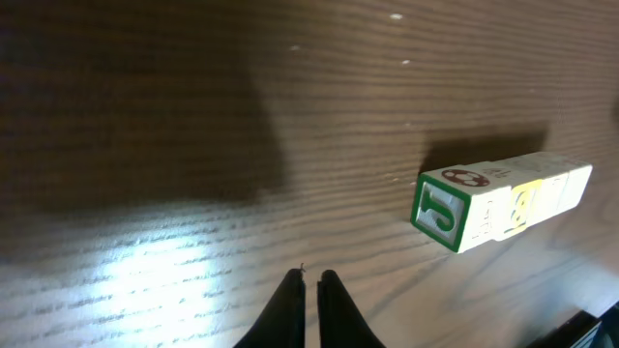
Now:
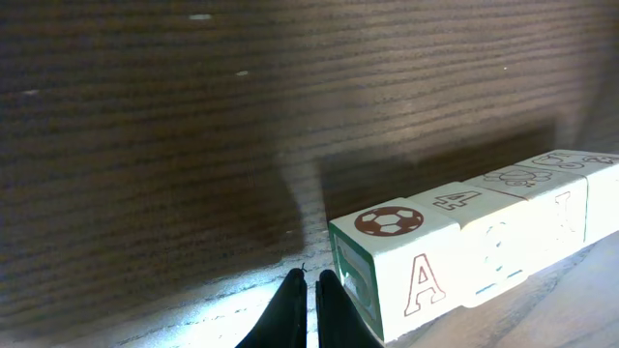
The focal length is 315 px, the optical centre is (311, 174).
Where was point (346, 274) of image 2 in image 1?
[428, 210]
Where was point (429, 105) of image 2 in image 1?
[488, 107]
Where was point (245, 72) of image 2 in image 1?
[406, 62]
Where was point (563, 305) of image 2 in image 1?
[513, 261]
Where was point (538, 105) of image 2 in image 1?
[539, 120]
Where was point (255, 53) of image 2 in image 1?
[415, 50]
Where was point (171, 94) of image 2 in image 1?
[366, 68]
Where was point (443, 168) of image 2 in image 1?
[482, 152]
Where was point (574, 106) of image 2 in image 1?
[557, 125]
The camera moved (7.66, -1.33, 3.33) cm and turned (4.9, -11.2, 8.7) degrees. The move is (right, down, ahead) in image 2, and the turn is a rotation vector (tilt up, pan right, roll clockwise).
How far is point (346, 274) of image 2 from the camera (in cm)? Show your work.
In image 1: (428, 210)
Lens distortion: small
With the camera's turn undone = (428, 210) rotated by (-4.9, 11.2, -8.7) degrees = (513, 217)
Shift in x = 513 - 346 = 167 px
Pixels from centre = 513 - 311 = 202 px
Depth = (focal length * move right - pixels from centre * move ahead) / shift = (315 * 7.66 - 202 * 3.33) / 167 = (2412.9 - 672.66) / 167 = 1740.24 / 167 = 10.4 cm
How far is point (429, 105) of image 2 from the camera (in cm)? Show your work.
In image 1: (488, 107)
Lens distortion: small
With the camera's turn undone = (488, 107) rotated by (-4.9, 11.2, -8.7) degrees = (563, 93)
Shift in x = 563 - 429 = 134 px
Pixels from centre = 563 - 311 = 252 px
Depth = (focal length * move right - pixels from centre * move ahead) / shift = (315 * 7.66 - 252 * 3.33) / 134 = (2412.9 - 839.16) / 134 = 1573.74 / 134 = 11.7 cm
